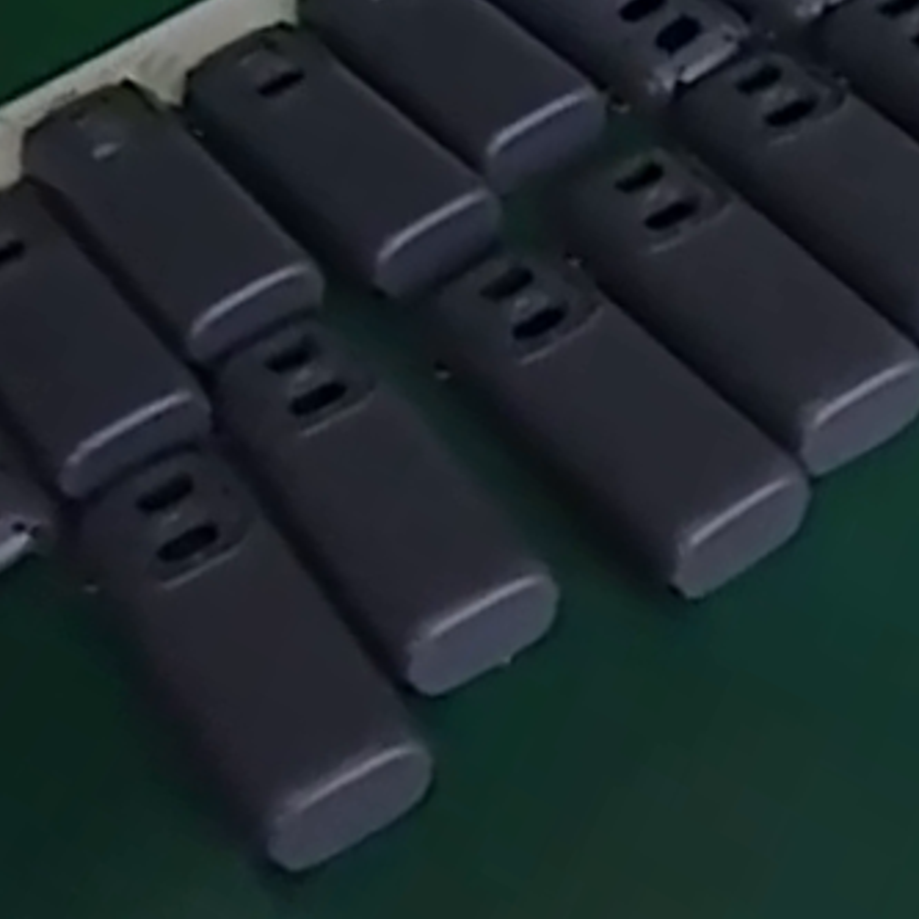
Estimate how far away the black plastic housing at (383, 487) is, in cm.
45.4
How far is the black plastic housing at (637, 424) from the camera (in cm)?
46.7
